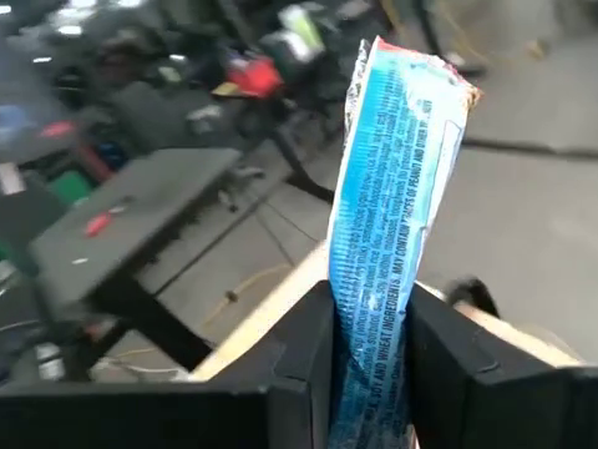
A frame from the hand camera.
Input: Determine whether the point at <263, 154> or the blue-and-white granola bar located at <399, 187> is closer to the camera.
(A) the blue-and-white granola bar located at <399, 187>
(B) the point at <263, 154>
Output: A
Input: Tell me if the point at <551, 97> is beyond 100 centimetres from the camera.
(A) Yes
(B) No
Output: A
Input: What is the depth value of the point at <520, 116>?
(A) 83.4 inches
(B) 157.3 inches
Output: A
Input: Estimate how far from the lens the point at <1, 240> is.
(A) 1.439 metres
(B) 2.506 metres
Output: B
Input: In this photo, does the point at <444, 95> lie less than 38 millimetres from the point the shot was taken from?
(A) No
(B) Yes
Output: A
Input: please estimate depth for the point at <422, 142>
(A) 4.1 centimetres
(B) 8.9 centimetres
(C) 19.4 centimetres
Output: B
